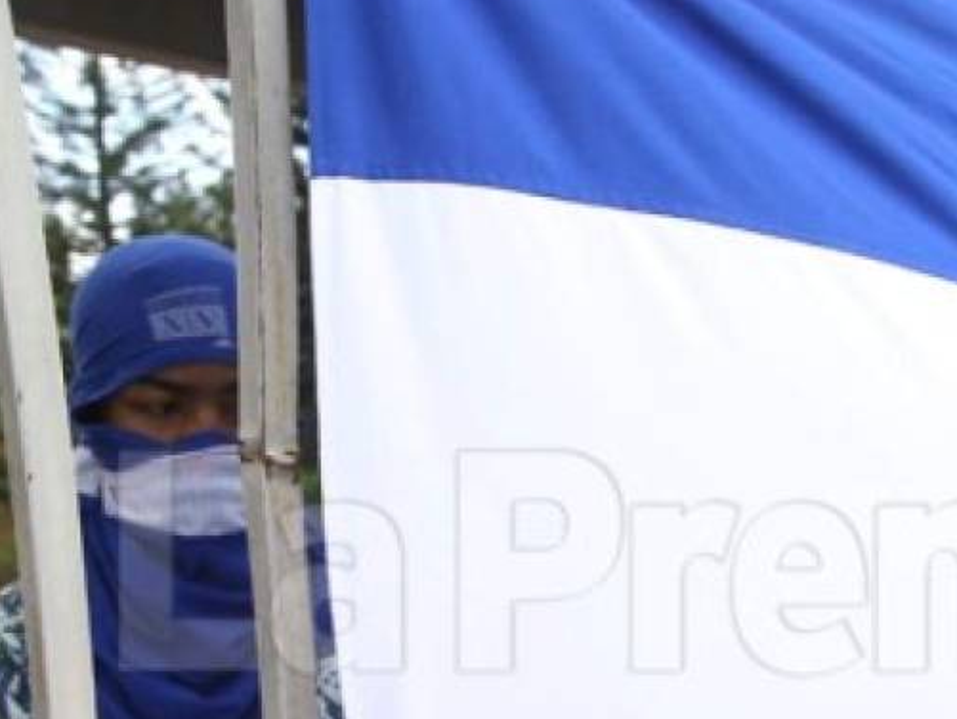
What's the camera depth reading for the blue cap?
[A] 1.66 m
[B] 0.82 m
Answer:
A
